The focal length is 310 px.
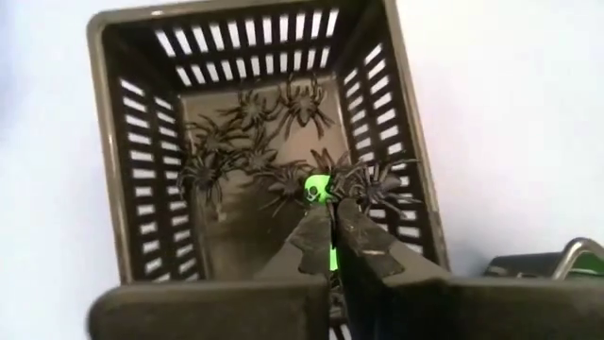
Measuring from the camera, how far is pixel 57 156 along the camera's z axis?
150mm

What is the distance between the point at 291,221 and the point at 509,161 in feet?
0.422

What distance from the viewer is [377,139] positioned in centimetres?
14.3

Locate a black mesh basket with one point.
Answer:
(255, 142)

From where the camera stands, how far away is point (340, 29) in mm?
138

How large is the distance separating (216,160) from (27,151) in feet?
0.299

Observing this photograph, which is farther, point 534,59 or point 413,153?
point 534,59

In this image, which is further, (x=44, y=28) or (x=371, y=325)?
(x=44, y=28)

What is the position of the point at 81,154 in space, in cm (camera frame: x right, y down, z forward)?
(-10.9, -0.7, 15.1)

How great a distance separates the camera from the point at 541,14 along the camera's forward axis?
0.603ft

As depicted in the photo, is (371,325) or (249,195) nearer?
(371,325)

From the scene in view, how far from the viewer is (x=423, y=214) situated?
4.68 inches

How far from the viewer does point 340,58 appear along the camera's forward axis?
15.6cm

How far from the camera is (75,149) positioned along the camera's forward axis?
15.1cm

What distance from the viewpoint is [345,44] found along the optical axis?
0.484 feet

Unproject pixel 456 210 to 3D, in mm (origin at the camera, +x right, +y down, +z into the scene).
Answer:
(85, 23, 168)

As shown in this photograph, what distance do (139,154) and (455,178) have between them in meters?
0.158

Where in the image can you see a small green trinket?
(317, 189)

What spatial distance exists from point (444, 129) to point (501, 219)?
0.194 feet
